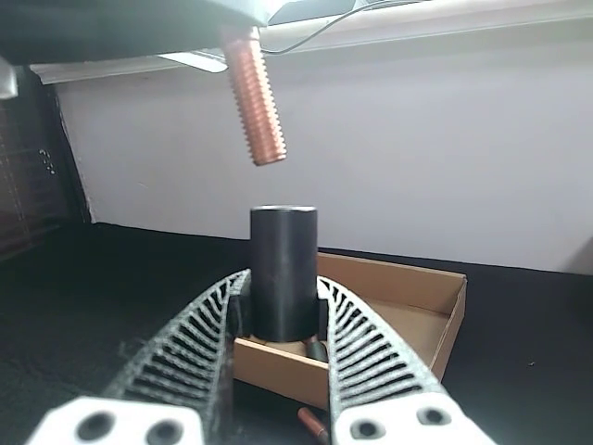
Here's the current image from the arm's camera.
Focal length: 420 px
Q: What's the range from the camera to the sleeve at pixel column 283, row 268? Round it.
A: Estimated at 11cm.
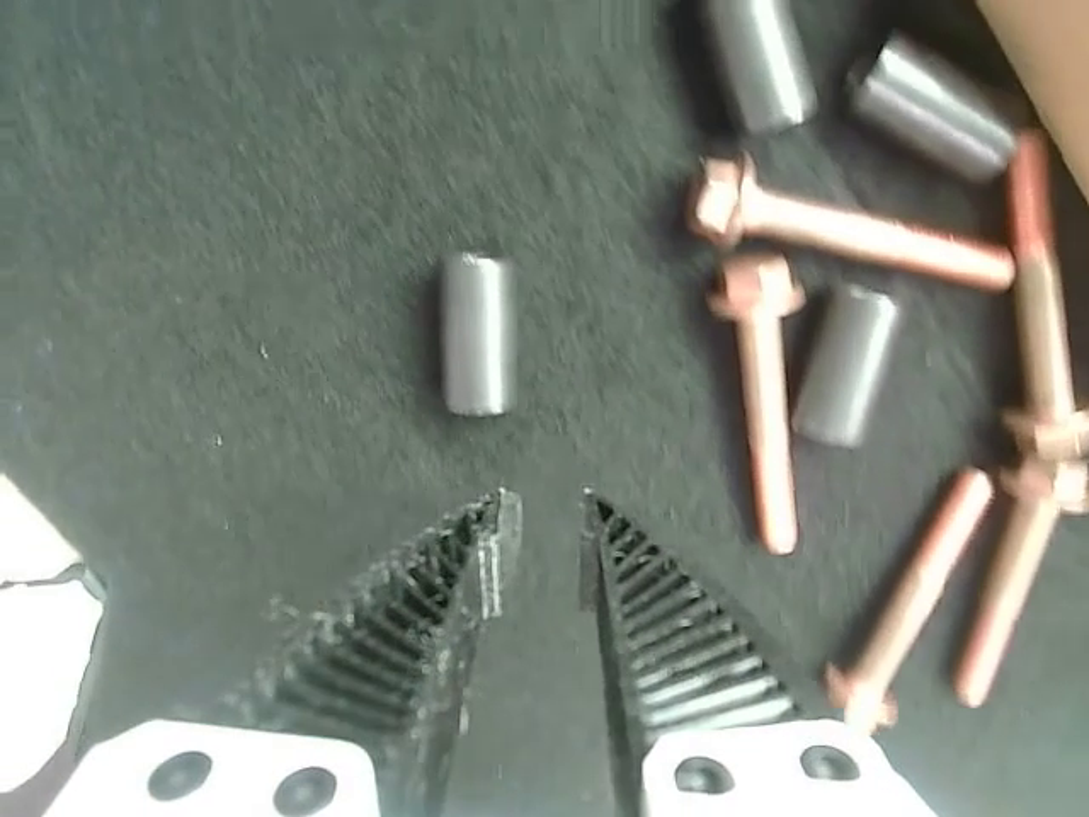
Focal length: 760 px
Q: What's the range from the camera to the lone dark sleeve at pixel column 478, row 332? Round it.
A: Estimated at 17cm.
